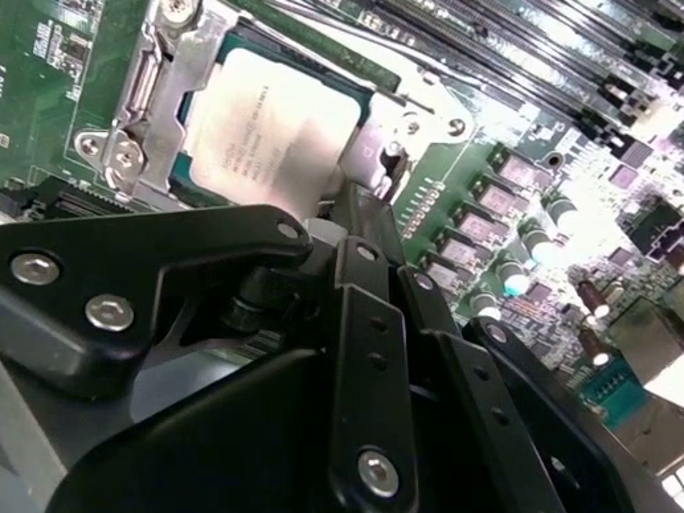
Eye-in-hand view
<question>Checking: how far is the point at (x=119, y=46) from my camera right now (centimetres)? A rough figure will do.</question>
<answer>Around 14 centimetres.</answer>
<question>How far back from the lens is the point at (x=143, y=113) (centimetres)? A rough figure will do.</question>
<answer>Around 14 centimetres.</answer>
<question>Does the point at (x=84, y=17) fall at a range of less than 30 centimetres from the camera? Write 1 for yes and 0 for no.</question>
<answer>1</answer>
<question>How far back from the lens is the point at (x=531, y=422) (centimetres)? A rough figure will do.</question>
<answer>Around 11 centimetres.</answer>
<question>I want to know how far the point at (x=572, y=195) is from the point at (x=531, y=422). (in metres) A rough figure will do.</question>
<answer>Around 0.08 metres.</answer>
